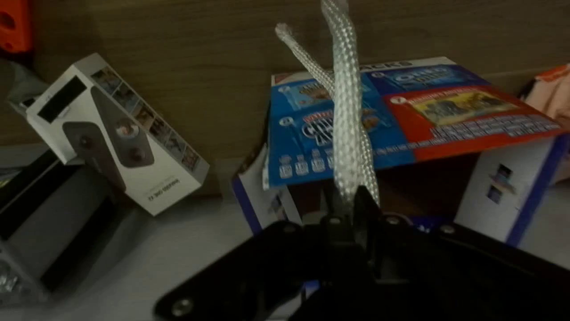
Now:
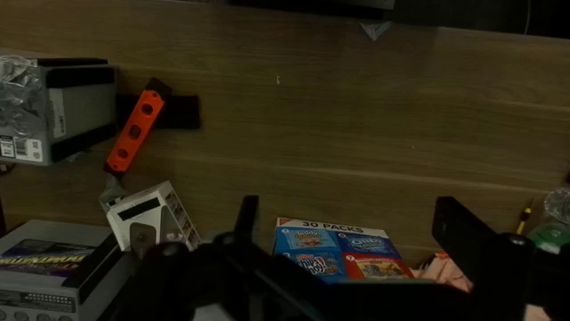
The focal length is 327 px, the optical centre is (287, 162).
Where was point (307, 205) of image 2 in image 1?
[313, 43]
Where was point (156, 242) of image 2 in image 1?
[108, 145]
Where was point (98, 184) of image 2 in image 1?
[10, 83]
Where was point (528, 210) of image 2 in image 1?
out of view
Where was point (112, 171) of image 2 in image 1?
[10, 55]
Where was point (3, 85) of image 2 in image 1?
out of view
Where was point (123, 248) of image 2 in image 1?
[65, 161]
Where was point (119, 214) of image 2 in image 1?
[40, 114]
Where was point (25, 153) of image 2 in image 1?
out of view
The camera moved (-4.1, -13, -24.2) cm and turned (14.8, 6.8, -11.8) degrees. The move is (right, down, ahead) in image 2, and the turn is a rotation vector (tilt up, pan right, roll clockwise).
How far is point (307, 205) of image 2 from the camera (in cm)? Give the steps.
Match in image 1: (313, 43)
Lens distortion: small
Without the rotation = (313, 43) rotated by (-14.8, -6.8, 11.8) degrees = (288, 136)
Parallax in y = 136 - 205 = -69 px
Pixels from centre = 136 - 162 = -26 px
Depth = (focal length * move down - pixels from centre * move ahead) / parallax = (327 * (-13) - (-26) * (-24.2)) / (-69) = (-4251 - 629.2) / (-69) = -4880.2 / (-69) = 70.7 cm
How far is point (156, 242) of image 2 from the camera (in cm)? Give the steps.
Match in image 1: (108, 145)
Lens distortion: small
Without the rotation = (108, 145) rotated by (-14.8, -6.8, 11.8) degrees = (52, 188)
Parallax in x = 52 - 156 = -104 px
Pixels from centre = 52 - 287 = -235 px
Depth = (focal length * move right - pixels from centre * move ahead) / parallax = (327 * (-4.1) - (-235) * (-24.2)) / (-104) = (-1340.7 - 5687) / (-104) = -7027.7 / (-104) = 67.6 cm
